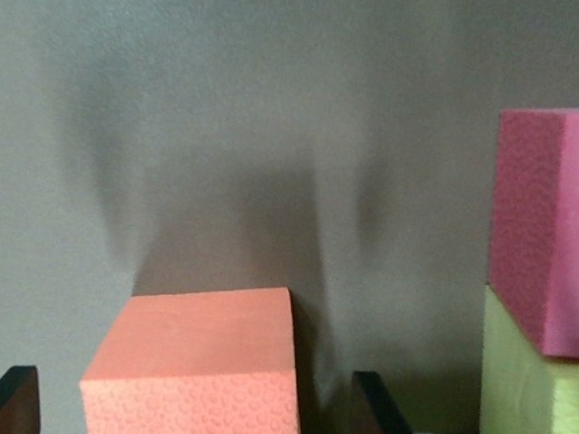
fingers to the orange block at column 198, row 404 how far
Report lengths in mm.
27 millimeters

